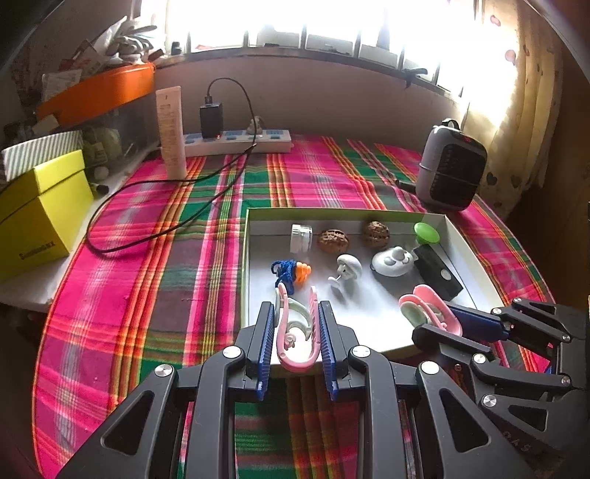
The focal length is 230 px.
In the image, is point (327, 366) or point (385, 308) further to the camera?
point (385, 308)

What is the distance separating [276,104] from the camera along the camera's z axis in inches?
18.25

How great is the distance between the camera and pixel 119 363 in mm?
125

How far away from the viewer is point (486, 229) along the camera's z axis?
303 mm

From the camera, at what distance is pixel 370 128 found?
1.742ft

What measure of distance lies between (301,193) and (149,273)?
0.695 ft

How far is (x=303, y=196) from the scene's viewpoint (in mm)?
292

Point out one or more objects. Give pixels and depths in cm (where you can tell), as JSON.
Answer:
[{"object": "pink clip", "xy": [283, 338], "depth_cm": 10.4}, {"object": "green suction cup", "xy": [426, 232], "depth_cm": 21.7}, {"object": "black cable", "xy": [159, 231]}, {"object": "shallow white box tray", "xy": [254, 217], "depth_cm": 21.7}, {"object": "power strip", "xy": [239, 142], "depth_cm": 36.9}, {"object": "blue-and-orange toy", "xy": [291, 271], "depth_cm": 18.2}]

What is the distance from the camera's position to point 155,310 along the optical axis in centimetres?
16.4

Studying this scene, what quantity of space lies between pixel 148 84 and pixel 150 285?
448 mm

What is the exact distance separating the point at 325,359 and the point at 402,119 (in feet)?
2.21

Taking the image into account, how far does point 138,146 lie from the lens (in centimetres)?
39.2

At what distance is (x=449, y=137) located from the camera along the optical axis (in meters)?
0.24

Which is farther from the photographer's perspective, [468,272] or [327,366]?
[468,272]

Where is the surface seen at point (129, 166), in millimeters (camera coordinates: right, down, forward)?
(-339, -173, 354)

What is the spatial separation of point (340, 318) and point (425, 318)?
0.238 feet

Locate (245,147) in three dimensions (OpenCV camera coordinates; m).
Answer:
(-0.090, -0.188, 0.376)

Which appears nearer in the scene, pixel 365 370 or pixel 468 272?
pixel 365 370
